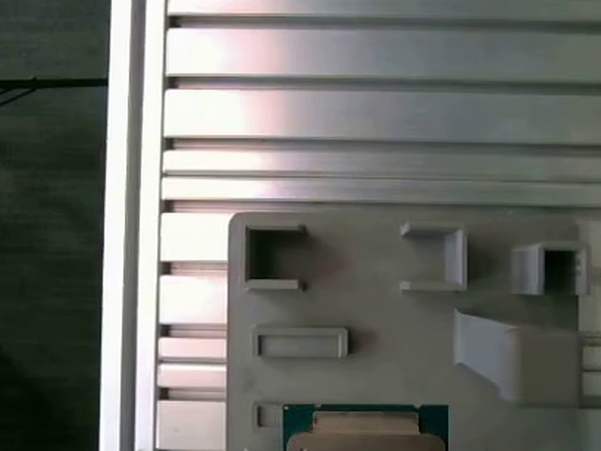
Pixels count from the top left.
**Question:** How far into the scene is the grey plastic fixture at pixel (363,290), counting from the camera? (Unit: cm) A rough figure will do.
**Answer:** The range from the camera to the grey plastic fixture at pixel (363,290) is 36 cm.

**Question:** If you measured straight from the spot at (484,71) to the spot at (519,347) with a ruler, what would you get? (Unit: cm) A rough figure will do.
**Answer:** From the spot at (484,71) to the spot at (519,347) it is 22 cm.

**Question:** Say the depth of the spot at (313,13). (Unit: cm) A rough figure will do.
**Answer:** The camera sees the spot at (313,13) at a depth of 38 cm.

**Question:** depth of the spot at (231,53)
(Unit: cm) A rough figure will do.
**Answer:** The depth at the spot at (231,53) is 39 cm.

